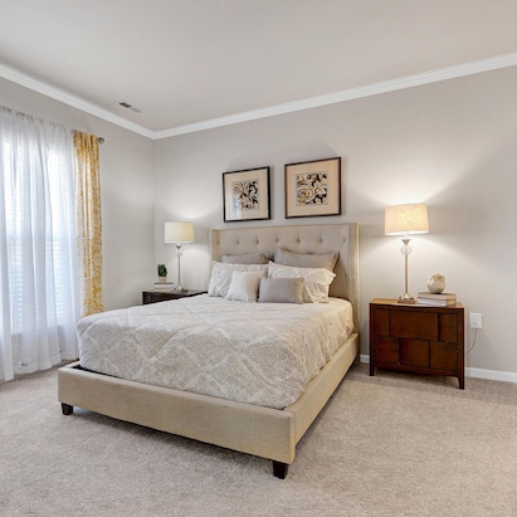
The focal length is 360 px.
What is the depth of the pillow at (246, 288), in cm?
344.5
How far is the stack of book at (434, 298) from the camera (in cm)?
302.9
